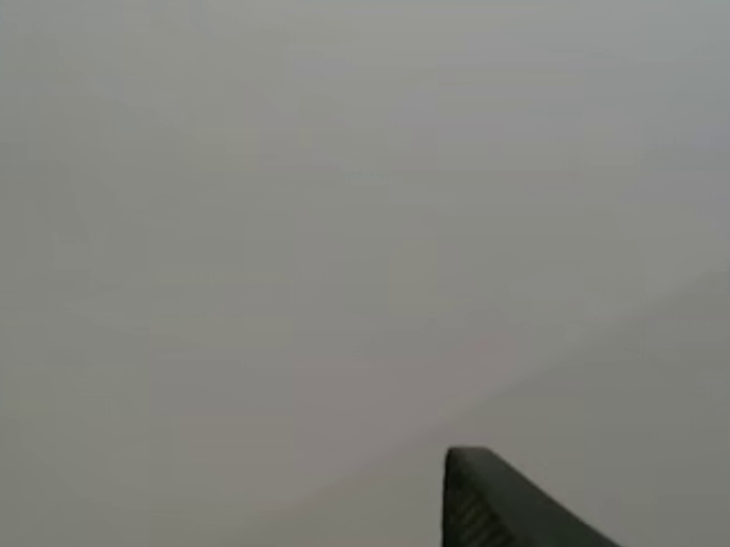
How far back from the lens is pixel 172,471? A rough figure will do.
39 centimeters
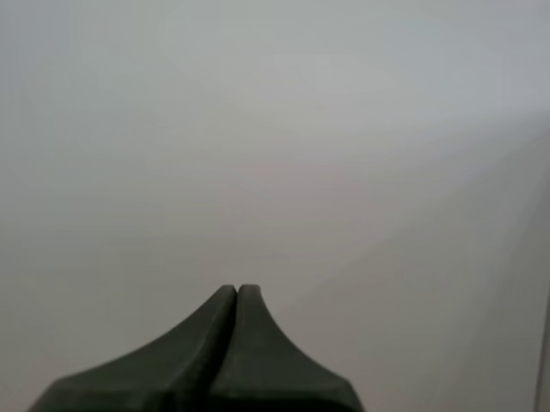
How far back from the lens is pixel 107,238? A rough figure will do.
49 centimeters
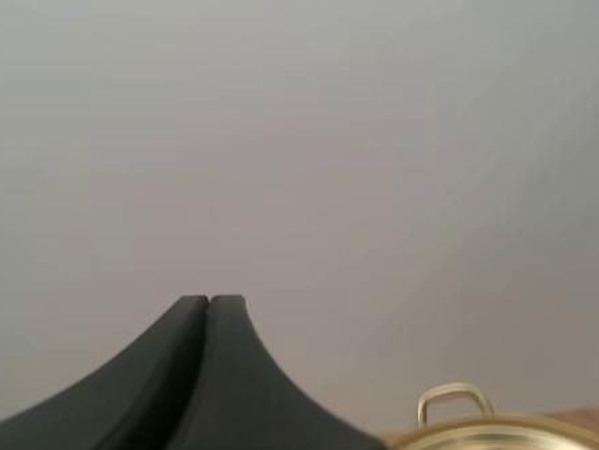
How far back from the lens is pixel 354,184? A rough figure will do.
47 centimeters
